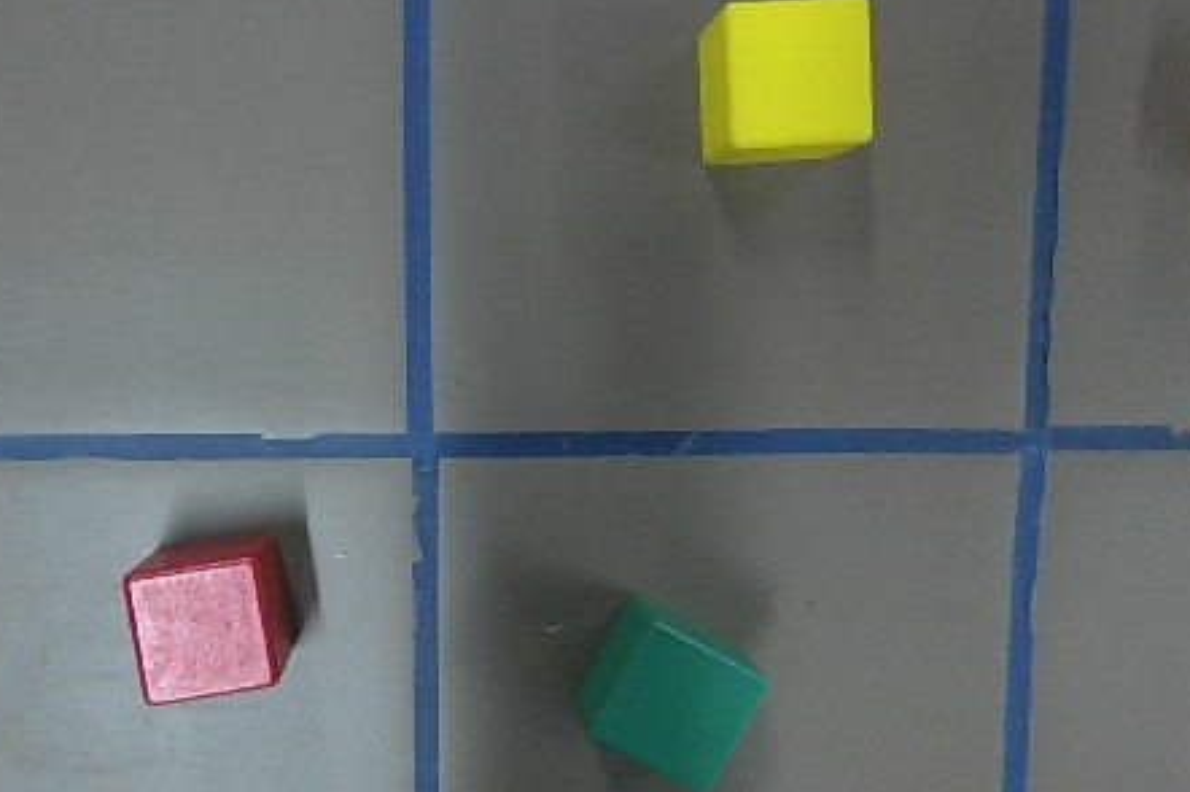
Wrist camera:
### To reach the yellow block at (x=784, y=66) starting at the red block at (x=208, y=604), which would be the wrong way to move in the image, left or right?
left

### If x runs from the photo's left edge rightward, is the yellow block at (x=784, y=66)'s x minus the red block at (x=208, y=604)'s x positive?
yes

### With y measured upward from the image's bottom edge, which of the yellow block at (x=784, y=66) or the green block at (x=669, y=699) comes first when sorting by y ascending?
the green block

